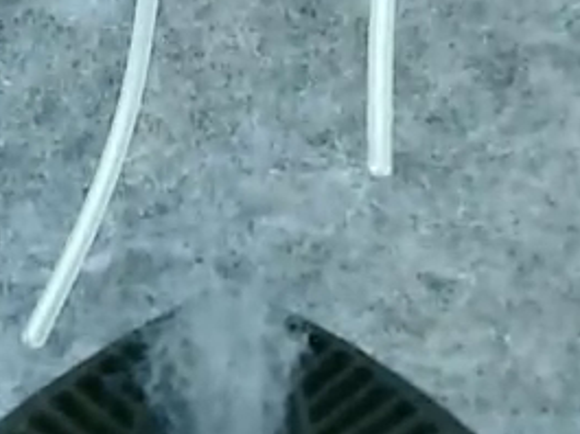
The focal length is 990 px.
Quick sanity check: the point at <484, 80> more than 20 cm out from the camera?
no
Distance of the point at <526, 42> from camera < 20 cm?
yes
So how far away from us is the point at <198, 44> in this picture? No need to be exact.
15 cm
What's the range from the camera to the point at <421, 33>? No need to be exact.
14 cm
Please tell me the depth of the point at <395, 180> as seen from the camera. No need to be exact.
14 cm
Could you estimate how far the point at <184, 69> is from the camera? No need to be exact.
15 cm
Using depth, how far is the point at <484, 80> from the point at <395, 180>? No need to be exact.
2 cm
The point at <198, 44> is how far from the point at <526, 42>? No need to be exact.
5 cm
